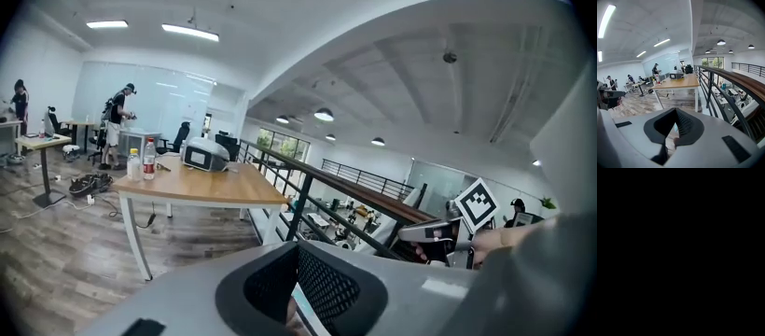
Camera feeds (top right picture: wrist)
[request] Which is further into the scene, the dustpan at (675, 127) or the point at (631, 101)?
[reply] the point at (631, 101)
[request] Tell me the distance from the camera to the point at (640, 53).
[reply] 2.99m
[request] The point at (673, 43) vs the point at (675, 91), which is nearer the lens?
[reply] the point at (675, 91)
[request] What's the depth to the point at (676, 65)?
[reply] 4.08m
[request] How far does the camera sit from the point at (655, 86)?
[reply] 1.07m
